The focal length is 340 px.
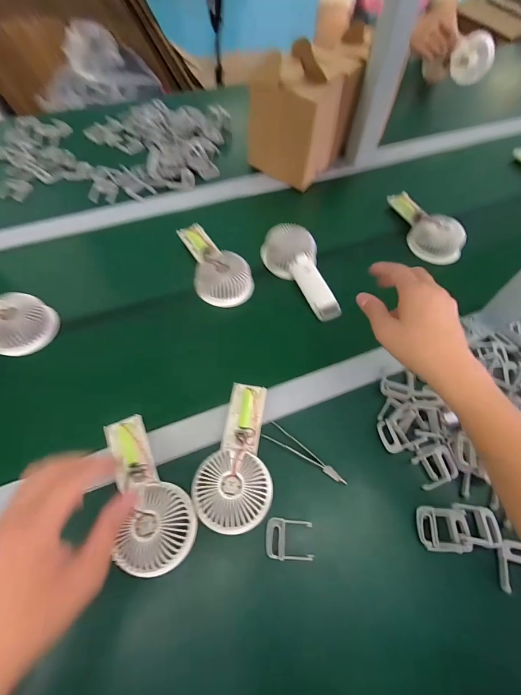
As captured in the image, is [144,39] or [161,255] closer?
[161,255]

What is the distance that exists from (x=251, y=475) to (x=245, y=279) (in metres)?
0.299

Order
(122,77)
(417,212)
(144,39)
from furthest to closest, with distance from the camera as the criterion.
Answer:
1. (144,39)
2. (122,77)
3. (417,212)

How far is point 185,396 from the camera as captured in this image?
57.1 cm

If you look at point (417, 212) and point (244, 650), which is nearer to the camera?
point (244, 650)

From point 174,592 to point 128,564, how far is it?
206mm

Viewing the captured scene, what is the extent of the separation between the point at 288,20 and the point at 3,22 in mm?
1279

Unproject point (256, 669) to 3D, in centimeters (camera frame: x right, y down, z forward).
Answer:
(-0.6, 43.6, 45.5)

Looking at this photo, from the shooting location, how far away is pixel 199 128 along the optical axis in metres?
0.723

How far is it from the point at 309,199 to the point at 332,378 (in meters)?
0.441

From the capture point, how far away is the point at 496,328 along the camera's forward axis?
1.662ft

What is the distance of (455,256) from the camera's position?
59.6 centimetres

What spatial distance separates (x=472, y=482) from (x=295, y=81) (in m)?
0.647

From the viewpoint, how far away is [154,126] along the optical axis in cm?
72.4

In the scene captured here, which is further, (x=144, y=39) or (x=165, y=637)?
(x=144, y=39)

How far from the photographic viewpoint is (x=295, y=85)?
54.8 centimetres

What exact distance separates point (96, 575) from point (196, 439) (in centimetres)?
20.0

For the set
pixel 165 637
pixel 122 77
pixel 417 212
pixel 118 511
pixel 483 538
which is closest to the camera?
pixel 118 511

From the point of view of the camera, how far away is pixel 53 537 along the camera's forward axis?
23.2 centimetres

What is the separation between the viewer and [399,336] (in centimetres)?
33.0

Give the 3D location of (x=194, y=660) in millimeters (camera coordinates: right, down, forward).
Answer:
(-88, 421, 451)

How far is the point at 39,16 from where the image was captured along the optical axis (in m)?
1.546

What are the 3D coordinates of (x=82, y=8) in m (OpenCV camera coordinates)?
(-0.830, -1.579, 1.565)
